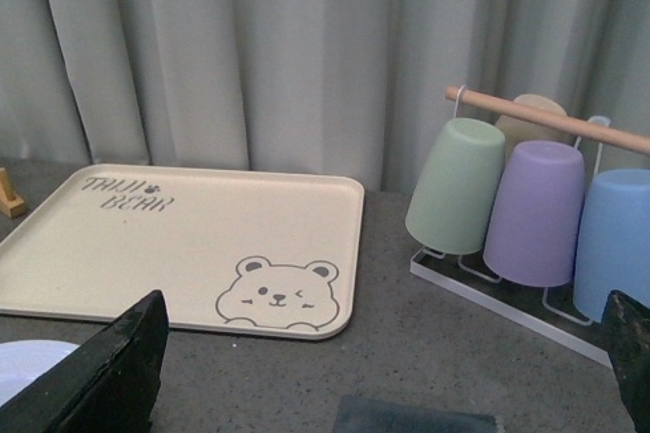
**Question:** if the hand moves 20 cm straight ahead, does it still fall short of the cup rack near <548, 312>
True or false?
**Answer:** true

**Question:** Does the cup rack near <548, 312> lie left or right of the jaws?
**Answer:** Right, no doubt.

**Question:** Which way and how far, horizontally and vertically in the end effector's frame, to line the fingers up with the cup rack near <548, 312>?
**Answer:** Go 18.7 cm to the right and 26.9 cm down.

